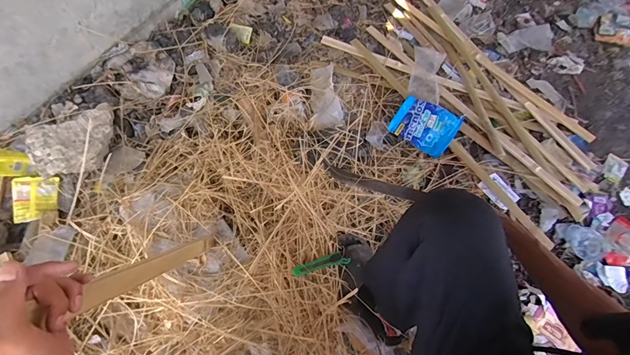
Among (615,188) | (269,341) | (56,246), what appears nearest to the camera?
(269,341)

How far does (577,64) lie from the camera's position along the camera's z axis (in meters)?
1.131

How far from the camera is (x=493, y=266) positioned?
18.10 inches

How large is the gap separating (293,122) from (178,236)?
0.453m

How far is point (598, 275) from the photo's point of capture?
34.65 inches

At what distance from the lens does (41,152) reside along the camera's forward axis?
869 millimetres

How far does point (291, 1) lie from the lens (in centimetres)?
133.9

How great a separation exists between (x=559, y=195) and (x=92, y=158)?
132.3 cm

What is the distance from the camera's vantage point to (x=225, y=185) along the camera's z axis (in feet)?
2.757

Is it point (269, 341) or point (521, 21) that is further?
point (521, 21)

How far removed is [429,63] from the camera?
110.6cm

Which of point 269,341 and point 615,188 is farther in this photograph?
point 615,188

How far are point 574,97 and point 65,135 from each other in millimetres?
1563

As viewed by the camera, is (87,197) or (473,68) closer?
(87,197)

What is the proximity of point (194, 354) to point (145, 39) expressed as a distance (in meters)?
1.044

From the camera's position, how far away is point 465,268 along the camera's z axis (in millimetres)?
468

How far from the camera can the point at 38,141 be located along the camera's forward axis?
87.6 centimetres

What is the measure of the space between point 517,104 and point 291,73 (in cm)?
75.3

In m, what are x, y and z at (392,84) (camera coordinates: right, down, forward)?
(0.261, -0.312, 1.110)

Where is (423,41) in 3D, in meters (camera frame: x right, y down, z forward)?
(0.403, -0.509, 1.233)

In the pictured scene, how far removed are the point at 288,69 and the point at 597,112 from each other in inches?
40.26

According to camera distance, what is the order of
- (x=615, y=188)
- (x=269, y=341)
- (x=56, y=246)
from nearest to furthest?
(x=269, y=341)
(x=56, y=246)
(x=615, y=188)

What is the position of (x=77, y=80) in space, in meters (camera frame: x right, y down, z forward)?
(-0.740, -0.301, 1.031)
